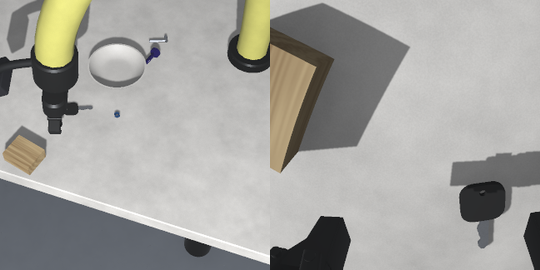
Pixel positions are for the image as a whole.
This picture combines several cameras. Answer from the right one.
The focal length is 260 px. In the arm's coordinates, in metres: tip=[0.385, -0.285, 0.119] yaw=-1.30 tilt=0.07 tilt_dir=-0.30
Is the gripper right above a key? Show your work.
Key: at (482, 206)
Where the gripper would land: (433, 178)
Error right in the image ≈ 0.028 m
Error up in the image ≈ -0.019 m
Image right, in the arm's axes = (cos(yaw), sin(yaw)) = (cos(-1.30), sin(-1.30)) = (0.267, -0.964)
Image up, in the arm's axes = (-sin(yaw), cos(yaw)) = (0.964, 0.267)
Move = error right × image right + error up × image up = 0.028 × (0.267, -0.964) + (-0.019) × (0.964, 0.267) = (-0.011, -0.032) m
Target = tip + move = (0.385, -0.285) + (-0.011, -0.032) = (0.374, -0.317) m
Length of the move = √((-0.011)² + (-0.032)²) = 0.034 m
Lined up (within 0.02 m)? 0.034 ≥ 0.02, so no
